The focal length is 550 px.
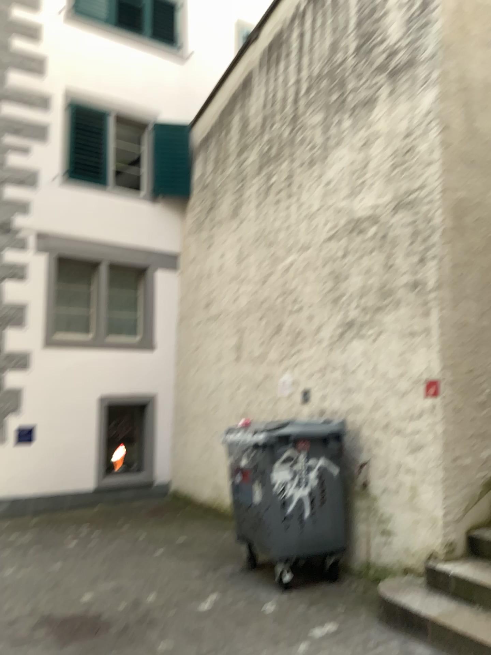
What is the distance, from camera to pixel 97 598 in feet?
14.6

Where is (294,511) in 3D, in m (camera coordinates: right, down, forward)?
(0.38, 1.49, 4.41)

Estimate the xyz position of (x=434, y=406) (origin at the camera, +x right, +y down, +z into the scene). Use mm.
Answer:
(1375, 593, 4016)

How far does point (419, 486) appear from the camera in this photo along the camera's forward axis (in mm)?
4027

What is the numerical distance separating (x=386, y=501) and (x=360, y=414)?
0.75 m

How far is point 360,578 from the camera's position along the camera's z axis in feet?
14.3

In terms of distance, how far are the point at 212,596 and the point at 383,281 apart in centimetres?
287

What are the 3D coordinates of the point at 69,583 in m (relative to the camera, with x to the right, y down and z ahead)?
(-1.56, 2.27, 4.84)

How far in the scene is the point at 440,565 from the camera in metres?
3.76

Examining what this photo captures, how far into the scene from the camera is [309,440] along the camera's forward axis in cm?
454

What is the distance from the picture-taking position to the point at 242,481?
4.88m

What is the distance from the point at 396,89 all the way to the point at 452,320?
2.10 metres

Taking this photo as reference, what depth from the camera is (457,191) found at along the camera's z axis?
13.8 feet

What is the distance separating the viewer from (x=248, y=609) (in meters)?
4.03

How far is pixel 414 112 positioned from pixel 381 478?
9.79 ft

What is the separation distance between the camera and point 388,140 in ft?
15.6

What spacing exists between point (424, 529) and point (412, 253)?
208 cm
